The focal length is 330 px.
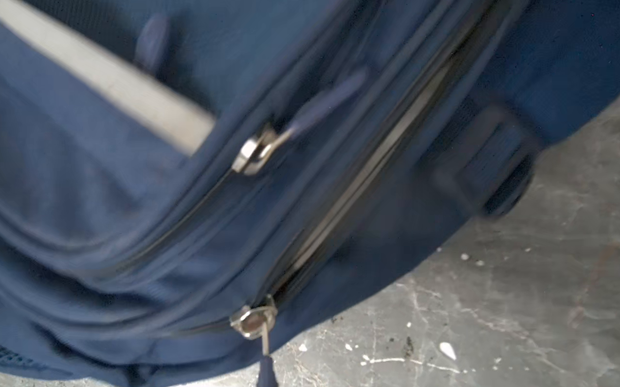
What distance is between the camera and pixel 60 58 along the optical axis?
10.0cm

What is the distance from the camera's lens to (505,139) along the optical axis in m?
0.143

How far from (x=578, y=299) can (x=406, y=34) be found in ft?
0.514

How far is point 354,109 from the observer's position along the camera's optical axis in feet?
0.295

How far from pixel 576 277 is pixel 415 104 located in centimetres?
13.9

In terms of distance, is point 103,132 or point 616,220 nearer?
point 103,132

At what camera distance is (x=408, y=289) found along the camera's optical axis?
0.185 metres

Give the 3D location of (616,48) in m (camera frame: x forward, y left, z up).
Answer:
(0.146, -0.115, 0.050)

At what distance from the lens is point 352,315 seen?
0.616 feet

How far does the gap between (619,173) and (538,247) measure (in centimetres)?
4.8

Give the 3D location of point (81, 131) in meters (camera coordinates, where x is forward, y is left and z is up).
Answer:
(0.093, 0.069, 0.018)

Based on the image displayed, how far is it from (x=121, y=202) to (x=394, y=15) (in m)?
0.087

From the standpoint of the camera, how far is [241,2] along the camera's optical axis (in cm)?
10.2

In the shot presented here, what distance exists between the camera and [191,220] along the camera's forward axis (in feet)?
0.266

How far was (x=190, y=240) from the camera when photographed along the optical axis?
82mm

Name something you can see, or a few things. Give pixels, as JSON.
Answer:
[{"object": "silver slider", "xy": [252, 322]}]

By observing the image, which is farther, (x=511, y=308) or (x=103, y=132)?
(x=511, y=308)

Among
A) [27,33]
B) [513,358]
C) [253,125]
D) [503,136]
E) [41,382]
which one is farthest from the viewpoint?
[41,382]
